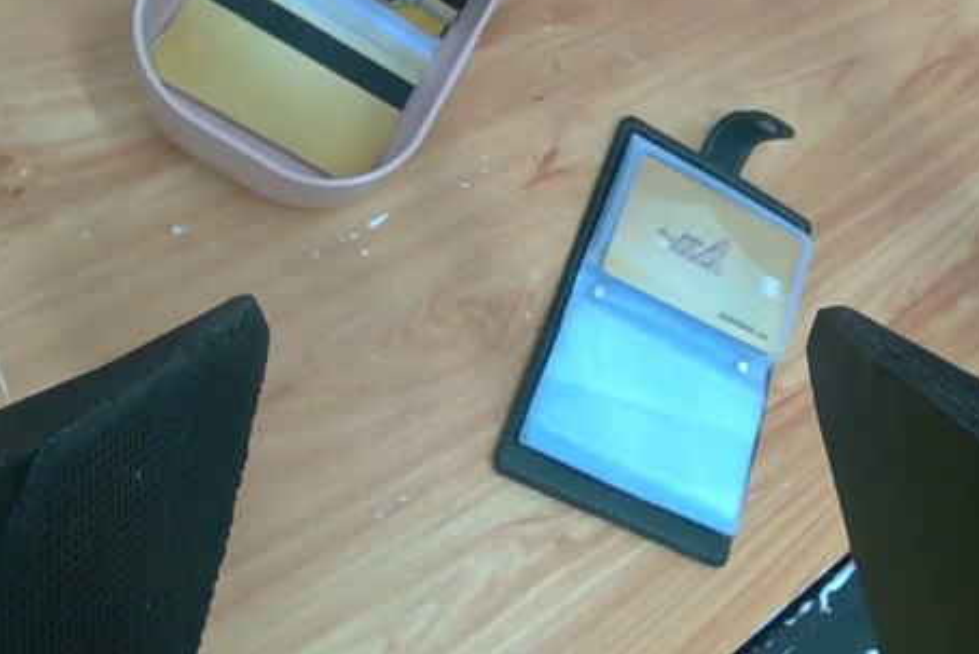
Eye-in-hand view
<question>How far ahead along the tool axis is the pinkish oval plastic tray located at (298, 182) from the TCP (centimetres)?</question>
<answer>11.7</answer>
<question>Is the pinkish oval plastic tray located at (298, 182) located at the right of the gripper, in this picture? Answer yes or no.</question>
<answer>no</answer>
